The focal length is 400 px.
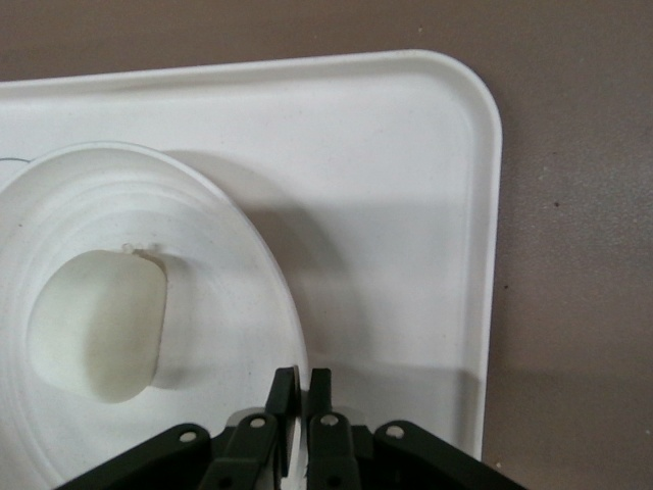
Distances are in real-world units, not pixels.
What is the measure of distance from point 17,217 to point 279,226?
13.3 centimetres

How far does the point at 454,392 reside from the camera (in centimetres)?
16.1

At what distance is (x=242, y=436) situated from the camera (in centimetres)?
11.0

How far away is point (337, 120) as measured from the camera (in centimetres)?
16.5

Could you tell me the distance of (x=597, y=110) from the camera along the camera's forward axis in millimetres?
143

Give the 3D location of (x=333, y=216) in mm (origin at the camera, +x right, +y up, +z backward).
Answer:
(2, 13, -169)

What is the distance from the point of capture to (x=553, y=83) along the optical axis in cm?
14.6

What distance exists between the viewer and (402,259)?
162 mm

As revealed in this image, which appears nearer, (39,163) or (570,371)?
(570,371)

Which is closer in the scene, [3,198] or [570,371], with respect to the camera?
[570,371]

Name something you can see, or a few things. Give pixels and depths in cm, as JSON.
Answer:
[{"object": "bun", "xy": [97, 328], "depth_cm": 15.5}, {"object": "tray", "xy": [417, 183], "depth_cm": 15.9}, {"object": "plate", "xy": [240, 295], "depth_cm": 17.9}]

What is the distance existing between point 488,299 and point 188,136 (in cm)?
15.0

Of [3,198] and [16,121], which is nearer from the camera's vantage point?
[3,198]

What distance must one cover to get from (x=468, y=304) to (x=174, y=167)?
0.136 m

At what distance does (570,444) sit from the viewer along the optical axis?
15.3 cm

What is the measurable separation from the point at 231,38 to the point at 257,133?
0.152 feet

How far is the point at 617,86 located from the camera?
0.141m

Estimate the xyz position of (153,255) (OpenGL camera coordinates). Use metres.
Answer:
(-0.084, -0.004, -0.189)
